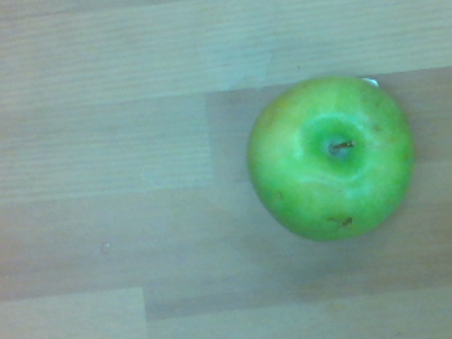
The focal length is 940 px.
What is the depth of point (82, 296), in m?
0.408
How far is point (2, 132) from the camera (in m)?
0.413
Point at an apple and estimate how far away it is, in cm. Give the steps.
Location: (330, 144)
Edge pixels: (247, 158), (412, 158)
Span in pixels = 412 - 247 = 165 px
Physical span ≈ 6.4 cm
Distance from the camera = focal length * physical span / span in pixels = 940 * 6.4 / 165 = 36.5 cm
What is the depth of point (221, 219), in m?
0.409
